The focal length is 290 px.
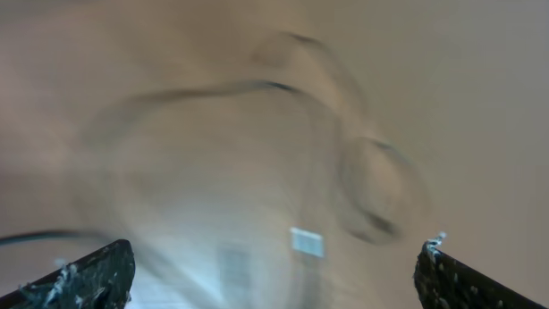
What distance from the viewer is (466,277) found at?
71 millimetres

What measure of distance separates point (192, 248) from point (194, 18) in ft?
0.899

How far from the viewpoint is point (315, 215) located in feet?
1.301

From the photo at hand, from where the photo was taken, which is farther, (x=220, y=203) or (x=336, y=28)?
(x=336, y=28)

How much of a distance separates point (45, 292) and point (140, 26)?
326 millimetres

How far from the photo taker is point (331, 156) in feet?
1.446

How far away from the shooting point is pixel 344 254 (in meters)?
0.411

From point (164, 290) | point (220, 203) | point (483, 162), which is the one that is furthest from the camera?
point (483, 162)

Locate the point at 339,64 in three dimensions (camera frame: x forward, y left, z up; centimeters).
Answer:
(50.3, -11.3, 15.6)

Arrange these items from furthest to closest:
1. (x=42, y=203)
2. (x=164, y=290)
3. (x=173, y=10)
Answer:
1. (x=173, y=10)
2. (x=164, y=290)
3. (x=42, y=203)

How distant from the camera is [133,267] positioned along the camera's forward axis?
0.328ft

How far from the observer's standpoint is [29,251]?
22.9 cm

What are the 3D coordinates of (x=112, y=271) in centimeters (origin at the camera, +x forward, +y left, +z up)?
(8.4, 4.7, -3.4)

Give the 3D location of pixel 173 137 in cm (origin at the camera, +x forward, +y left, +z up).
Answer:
(31.3, 10.8, 1.9)

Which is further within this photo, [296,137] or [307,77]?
[307,77]

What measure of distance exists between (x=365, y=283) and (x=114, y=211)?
34.7 centimetres

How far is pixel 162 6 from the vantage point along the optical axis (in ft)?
1.117

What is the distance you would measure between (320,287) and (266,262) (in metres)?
0.090

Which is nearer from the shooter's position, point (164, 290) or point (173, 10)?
point (164, 290)

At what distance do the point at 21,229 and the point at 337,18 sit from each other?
469mm

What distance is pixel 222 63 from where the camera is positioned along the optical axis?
0.369 metres

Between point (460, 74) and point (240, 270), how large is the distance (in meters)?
0.396

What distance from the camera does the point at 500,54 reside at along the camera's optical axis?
0.366m
